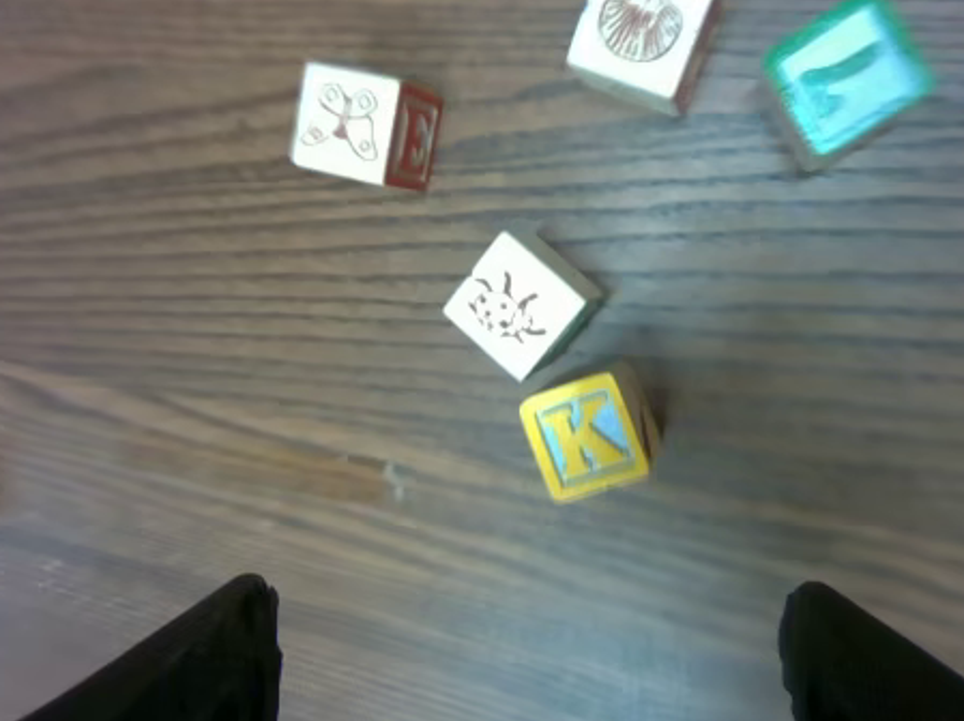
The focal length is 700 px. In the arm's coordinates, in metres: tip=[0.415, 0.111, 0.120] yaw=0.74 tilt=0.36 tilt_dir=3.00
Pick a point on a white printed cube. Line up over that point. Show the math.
White printed cube: at (522, 305)
Where the gripper would land: (634, 437)
Error right in the image ~ -0.031 m
Error up in the image ~ 0.035 m
Image right, in the arm's axes = (cos(yaw), sin(yaw)) = (cos(0.74), sin(0.74)) = (0.738, 0.674)
Image up, in the arm's axes = (-sin(yaw), cos(yaw)) = (-0.674, 0.738)
Move = error right * image right + error up * image up = -0.031 * (0.738, 0.674) + 0.035 * (-0.674, 0.738) = (-0.046, 0.005) m
Goal = tip + move = (0.415, 0.111) + (-0.046, 0.005) = (0.369, 0.116) m
Distance to move = sqrt((-0.046)**2 + 0.005**2) = 0.046 m
Already lined up (within 0.02 m)? 0.046 >= 0.02, so no
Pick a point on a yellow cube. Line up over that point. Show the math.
Yellow cube: at (589, 419)
Where the gripper would land: (634, 437)
Error right in the image ~ -0.012 m
Error up in the image ~ 0.004 m
Image right, in the arm's axes = (cos(yaw), sin(yaw)) = (cos(0.74), sin(0.74)) = (0.738, 0.674)
Image up, in the arm's axes = (-sin(yaw), cos(yaw)) = (-0.674, 0.738)
Move = error right * image right + error up * image up = -0.012 * (0.738, 0.674) + 0.004 * (-0.674, 0.738) = (-0.012, -0.005) m
Goal = tip + move = (0.415, 0.111) + (-0.012, -0.005) = (0.403, 0.106) m
Distance to move = sqrt((-0.012)**2 + (-0.005)**2) = 0.013 m
Already lined up (within 0.02 m)? 0.013 < 0.02, so yes
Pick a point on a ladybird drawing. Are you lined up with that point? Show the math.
Ladybird drawing: at (643, 18)
Where the gripper would land: (634, 437)
Error right in the image ~ 0.000 m
Error up in the image ~ 0.107 m
Image right, in the arm's axes = (cos(yaw), sin(yaw)) = (cos(0.74), sin(0.74)) = (0.738, 0.674)
Image up, in the arm's axes = (-sin(yaw), cos(yaw)) = (-0.674, 0.738)
Move = error right * image right + error up * image up = 0.000 * (0.738, 0.674) + 0.107 * (-0.674, 0.738) = (-0.072, 0.079) m
Goal = tip + move = (0.415, 0.111) + (-0.072, 0.079) = (0.343, 0.190) m
Distance to move = sqrt((-0.072)**2 + 0.079**2) = 0.107 m
Lined up (within 0.02 m)? 0.107 >= 0.02, so no
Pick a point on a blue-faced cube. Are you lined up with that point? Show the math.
Blue-faced cube: at (846, 74)
Where the gripper would land: (634, 437)
Error right in the image ~ 0.048 m
Error up in the image ~ 0.091 m
Image right, in the arm's axes = (cos(yaw), sin(yaw)) = (cos(0.74), sin(0.74)) = (0.738, 0.674)
Image up, in the arm's axes = (-sin(yaw), cos(yaw)) = (-0.674, 0.738)
Move = error right * image right + error up * image up = 0.048 * (0.738, 0.674) + 0.091 * (-0.674, 0.738) = (-0.026, 0.100) m
Goal = tip + move = (0.415, 0.111) + (-0.026, 0.100) = (0.389, 0.211) m
Distance to move = sqrt((-0.026)**2 + 0.100**2) = 0.103 m
Lined up (within 0.02 m)? 0.103 >= 0.02, so no
